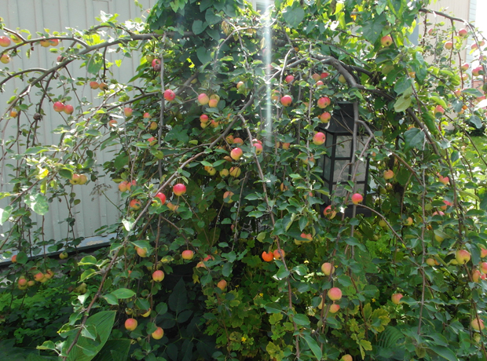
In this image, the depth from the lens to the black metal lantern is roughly 1.53 m.
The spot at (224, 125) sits 1.43 m from the camera.
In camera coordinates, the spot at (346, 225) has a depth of 1.21 m.
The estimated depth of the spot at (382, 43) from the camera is 1.36 m.
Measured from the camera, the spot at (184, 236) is 1.32 m away.
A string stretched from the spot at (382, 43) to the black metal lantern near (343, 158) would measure 0.38 m.
